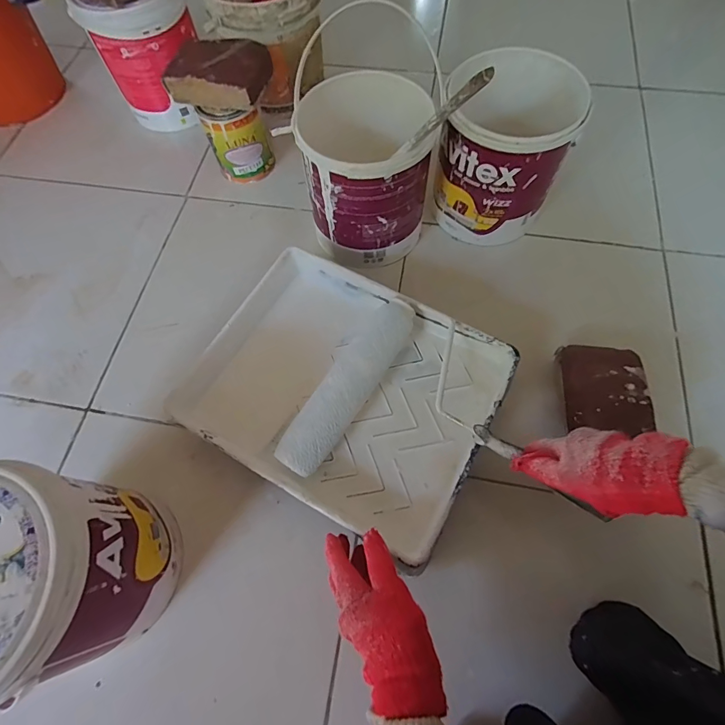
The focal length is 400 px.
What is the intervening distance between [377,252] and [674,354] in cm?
45.0

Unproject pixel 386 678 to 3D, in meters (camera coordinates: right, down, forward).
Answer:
(0.018, 0.243, 0.310)

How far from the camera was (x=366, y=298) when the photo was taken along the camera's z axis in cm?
56.2

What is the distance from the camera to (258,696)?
1.588 feet

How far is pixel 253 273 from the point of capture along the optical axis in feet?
2.20

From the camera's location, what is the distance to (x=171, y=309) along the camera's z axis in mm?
630

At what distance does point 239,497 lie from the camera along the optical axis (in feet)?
1.71

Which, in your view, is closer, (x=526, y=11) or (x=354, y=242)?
(x=354, y=242)

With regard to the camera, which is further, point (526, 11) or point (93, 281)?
point (526, 11)

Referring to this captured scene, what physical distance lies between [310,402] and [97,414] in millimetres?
323

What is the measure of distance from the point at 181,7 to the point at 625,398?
90.8 centimetres

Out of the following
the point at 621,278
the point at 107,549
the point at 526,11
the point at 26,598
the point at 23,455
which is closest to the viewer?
the point at 26,598

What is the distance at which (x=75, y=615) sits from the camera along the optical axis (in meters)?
0.31

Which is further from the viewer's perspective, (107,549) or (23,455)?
(23,455)

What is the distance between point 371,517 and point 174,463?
10.54 inches

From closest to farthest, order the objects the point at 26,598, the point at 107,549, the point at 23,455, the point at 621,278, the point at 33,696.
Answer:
the point at 26,598 → the point at 107,549 → the point at 33,696 → the point at 23,455 → the point at 621,278

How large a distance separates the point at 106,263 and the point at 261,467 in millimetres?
460

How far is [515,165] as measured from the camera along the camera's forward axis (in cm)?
51.0

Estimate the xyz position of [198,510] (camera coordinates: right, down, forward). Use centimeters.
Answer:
(-20.8, 18.9, 51.2)

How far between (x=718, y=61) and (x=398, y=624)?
1.66 m

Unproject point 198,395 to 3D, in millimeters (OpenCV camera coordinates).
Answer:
(-209, 41, 513)

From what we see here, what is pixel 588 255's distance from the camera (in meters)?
0.66

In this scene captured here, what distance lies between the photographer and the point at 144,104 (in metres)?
0.76
